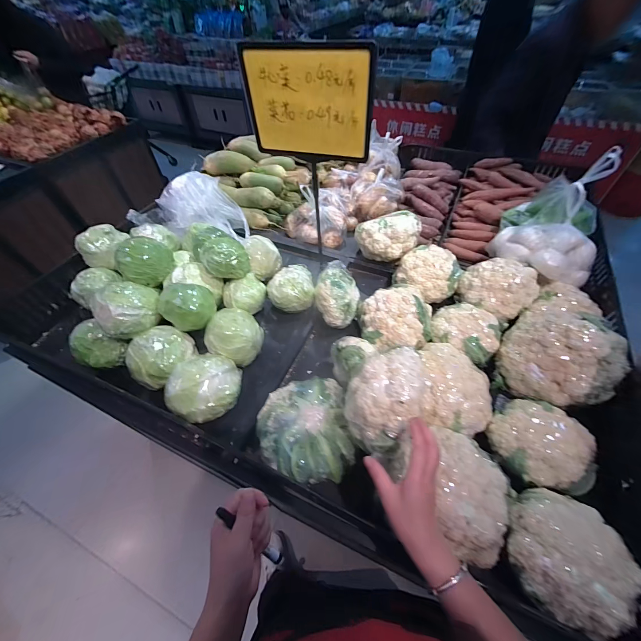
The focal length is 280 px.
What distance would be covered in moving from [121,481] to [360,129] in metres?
2.05

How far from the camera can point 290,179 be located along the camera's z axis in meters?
1.23

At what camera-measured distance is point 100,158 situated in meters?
1.88

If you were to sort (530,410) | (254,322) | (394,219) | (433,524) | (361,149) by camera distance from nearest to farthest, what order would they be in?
(433,524) < (530,410) < (361,149) < (254,322) < (394,219)

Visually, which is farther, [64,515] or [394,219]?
[64,515]

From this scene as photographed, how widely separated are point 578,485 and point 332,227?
0.99 meters

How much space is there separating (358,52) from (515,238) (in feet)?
2.20

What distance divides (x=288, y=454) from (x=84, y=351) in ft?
1.99

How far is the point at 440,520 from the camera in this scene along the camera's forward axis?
1.526 ft

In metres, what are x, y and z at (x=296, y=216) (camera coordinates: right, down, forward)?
(-0.095, -0.412, 1.146)

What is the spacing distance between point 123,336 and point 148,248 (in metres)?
0.27

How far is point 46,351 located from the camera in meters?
0.90

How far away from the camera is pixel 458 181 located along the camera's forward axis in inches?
50.14

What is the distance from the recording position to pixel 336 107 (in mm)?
641

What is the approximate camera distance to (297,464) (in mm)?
535

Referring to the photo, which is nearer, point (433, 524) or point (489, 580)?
point (433, 524)

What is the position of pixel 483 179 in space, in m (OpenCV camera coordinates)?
(0.721, -0.620, 1.269)

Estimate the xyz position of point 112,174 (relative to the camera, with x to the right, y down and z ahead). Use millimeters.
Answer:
(-1413, -991, 1964)

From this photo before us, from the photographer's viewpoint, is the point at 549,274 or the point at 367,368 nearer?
the point at 367,368

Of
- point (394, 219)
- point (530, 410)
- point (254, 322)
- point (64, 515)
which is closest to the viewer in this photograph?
point (530, 410)

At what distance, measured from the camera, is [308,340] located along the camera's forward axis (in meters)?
0.87

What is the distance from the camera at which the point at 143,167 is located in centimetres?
209.1

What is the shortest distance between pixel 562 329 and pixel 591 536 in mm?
395
